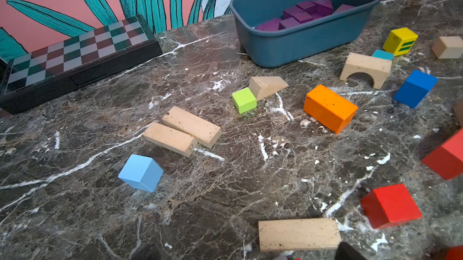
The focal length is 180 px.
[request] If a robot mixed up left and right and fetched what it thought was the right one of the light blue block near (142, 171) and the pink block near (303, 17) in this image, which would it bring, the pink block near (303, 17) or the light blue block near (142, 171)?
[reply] the light blue block
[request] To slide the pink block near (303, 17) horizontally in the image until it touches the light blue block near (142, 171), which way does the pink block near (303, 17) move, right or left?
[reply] left
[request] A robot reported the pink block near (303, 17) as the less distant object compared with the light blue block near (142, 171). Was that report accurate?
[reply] no
